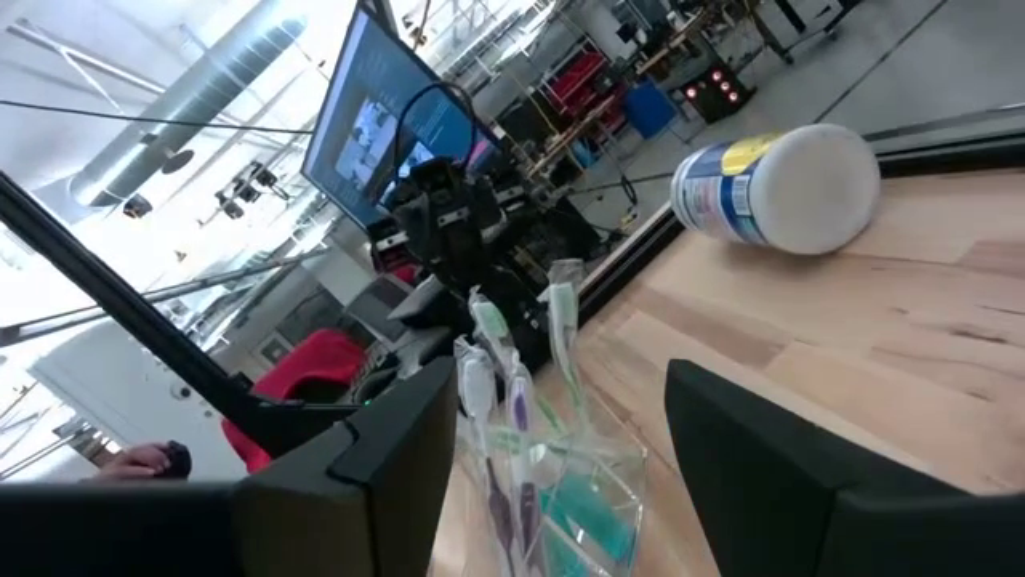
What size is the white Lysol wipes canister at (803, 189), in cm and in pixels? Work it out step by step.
True size ≈ 20.9 cm
Opposite edges: (671, 189), (880, 189)
Size in the image = 880 - 671 = 209 px
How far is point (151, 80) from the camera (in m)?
3.707
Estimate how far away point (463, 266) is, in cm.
62.3
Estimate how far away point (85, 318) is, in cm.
380.3
